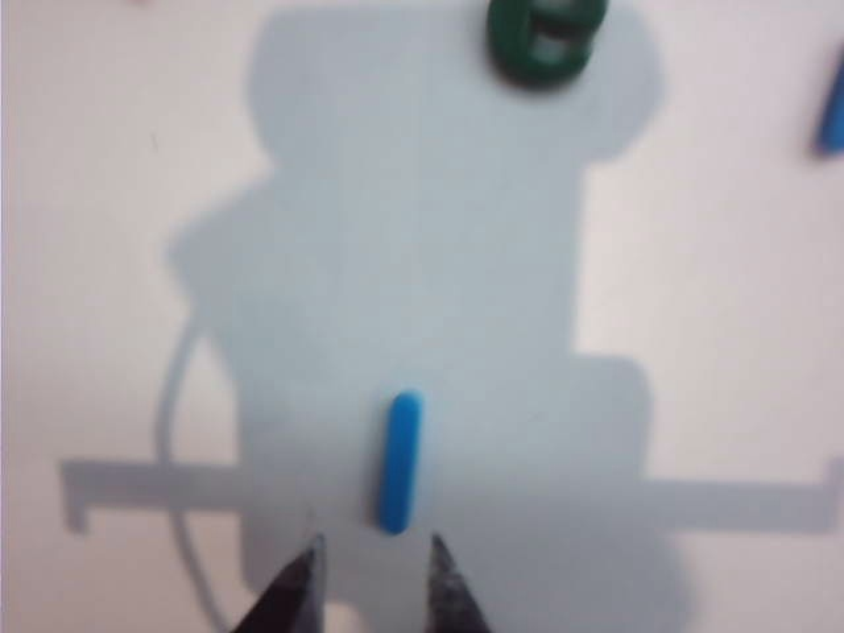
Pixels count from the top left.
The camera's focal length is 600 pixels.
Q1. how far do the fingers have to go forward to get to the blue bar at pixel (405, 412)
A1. 0.039 m

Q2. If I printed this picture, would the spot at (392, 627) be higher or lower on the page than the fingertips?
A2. lower

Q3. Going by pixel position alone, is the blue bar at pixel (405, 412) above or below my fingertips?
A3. above

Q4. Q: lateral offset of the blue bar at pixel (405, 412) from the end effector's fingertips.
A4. right 0.003 m

